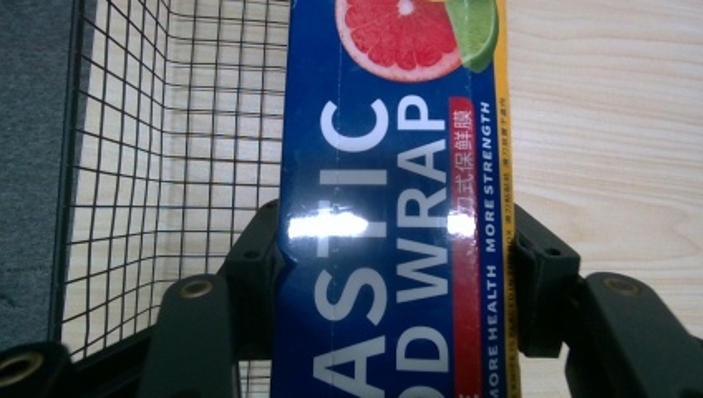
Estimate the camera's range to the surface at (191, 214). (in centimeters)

19.7 centimeters

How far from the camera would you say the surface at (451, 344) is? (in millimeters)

69 millimeters

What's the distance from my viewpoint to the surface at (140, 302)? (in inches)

7.6 inches

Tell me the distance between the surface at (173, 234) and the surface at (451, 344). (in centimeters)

17.2 centimeters

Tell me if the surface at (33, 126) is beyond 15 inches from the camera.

yes

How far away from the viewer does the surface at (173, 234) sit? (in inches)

7.7 inches

